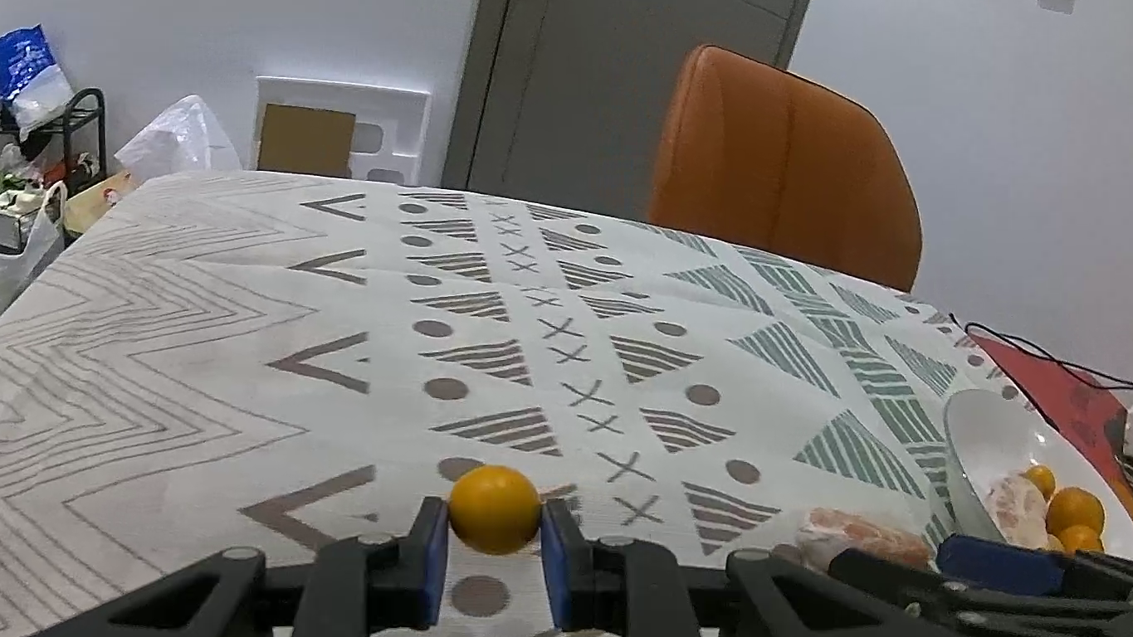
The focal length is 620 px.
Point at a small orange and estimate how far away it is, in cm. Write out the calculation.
Position in the image: (495, 508)
Edge pixels: (486, 554), (501, 466)
Apparent span = sqrt((501 - 486)^2 + (554 - 466)^2) = 89 px
Actual span: about 2.2 cm
Distance = focal length * actual span / apparent span = 620 * 2.2 / 89 = 15.3 cm
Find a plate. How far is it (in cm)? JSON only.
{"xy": [980, 444], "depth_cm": 28.7}
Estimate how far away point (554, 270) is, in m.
0.37
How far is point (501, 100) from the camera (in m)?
1.52
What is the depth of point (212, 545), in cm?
16.8
